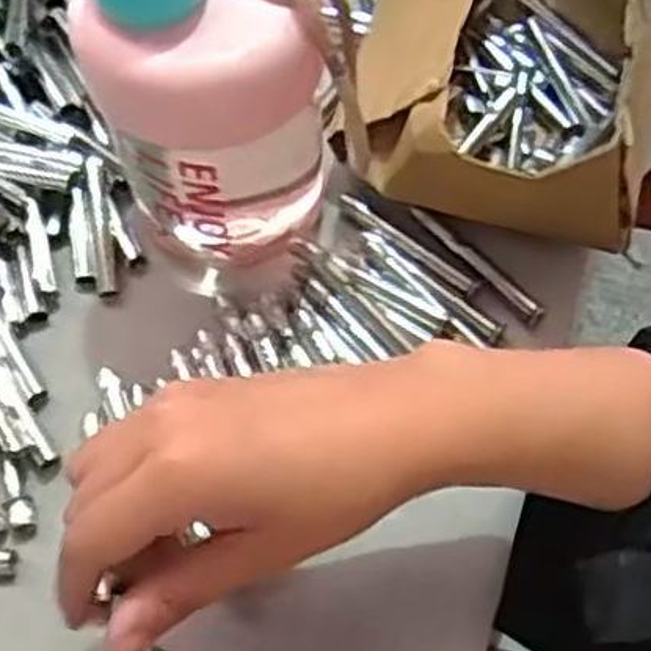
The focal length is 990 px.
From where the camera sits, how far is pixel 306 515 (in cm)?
29.6

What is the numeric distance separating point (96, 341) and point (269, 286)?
0.260 feet

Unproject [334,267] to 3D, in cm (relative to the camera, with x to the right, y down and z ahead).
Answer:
(0.4, -2.5, 42.4)

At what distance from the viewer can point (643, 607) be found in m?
0.332

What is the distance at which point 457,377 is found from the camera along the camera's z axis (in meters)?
0.318

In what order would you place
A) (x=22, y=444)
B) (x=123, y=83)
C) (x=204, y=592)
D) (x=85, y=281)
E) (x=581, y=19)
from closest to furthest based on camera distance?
(x=204, y=592), (x=123, y=83), (x=22, y=444), (x=85, y=281), (x=581, y=19)

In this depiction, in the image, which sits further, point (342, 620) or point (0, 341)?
point (0, 341)

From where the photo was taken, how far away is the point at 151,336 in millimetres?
441

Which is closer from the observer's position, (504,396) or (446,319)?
(504,396)

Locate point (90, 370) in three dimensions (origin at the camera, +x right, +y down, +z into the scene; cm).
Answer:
(-10.1, 2.0, 43.6)

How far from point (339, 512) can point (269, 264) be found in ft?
0.585

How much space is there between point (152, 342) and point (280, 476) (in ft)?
0.535

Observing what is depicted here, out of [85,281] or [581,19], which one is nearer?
[85,281]

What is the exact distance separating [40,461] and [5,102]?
0.580ft

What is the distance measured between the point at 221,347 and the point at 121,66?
0.123 metres

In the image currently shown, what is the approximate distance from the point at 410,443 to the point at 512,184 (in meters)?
0.149

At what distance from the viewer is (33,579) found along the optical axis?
1.278 feet

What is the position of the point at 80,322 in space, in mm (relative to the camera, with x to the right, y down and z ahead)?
(-108, -1, 450)

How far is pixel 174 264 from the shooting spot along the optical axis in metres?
0.458

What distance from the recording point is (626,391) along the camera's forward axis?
32.7 cm

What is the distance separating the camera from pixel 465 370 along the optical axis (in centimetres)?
32.3

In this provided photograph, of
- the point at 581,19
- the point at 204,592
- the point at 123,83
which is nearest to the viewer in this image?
the point at 204,592

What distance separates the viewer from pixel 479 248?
45.8cm
